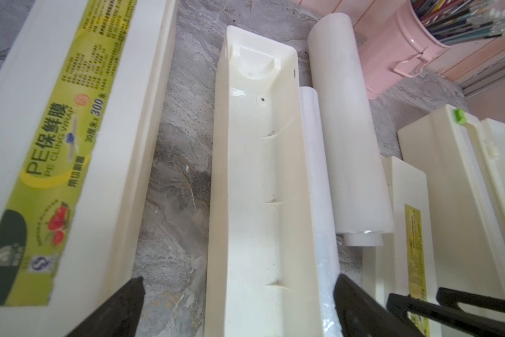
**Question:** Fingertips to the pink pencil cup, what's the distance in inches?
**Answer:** 14.5

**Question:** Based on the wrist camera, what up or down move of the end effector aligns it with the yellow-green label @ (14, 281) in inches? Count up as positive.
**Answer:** +0.3

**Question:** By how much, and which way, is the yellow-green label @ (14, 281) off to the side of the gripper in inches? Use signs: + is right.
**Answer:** -4.0

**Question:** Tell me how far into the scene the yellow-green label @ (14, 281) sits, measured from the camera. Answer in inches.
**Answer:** 3.5

